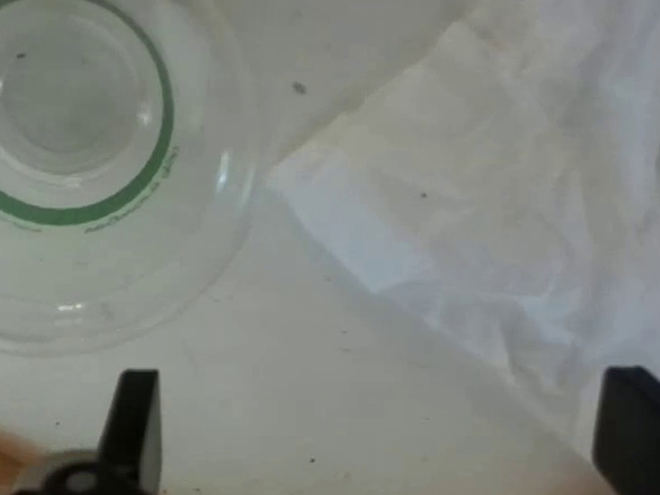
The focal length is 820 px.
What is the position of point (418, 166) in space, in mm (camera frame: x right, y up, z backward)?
(30, 28, -290)

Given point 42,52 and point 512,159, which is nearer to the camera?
point 42,52

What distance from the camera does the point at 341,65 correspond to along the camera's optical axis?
0.945 feet

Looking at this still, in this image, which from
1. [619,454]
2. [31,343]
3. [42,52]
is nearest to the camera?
[619,454]

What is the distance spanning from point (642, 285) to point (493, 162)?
0.075 m

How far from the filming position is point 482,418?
0.344 meters

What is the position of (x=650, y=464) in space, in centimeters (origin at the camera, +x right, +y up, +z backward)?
(5.5, -3.8, -14.8)

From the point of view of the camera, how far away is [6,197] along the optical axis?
0.269m

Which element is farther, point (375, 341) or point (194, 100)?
point (375, 341)

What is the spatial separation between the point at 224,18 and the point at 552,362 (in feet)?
0.617

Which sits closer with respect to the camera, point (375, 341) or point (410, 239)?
point (410, 239)

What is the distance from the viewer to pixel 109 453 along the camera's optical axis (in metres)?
0.120

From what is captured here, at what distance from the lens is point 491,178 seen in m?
0.295

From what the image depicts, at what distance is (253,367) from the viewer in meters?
0.311

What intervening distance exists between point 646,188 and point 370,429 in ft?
0.444

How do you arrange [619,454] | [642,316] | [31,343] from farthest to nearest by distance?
[642,316] > [31,343] > [619,454]

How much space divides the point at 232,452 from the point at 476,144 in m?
0.148

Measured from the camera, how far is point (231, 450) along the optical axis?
1.044 feet

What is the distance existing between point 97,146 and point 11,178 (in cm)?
3.1

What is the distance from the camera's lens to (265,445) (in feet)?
1.056

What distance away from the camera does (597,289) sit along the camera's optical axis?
1.039ft

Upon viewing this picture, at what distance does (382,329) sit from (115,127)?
0.127 meters

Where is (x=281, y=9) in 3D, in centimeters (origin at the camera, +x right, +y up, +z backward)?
(-1.7, 7.9, -27.7)
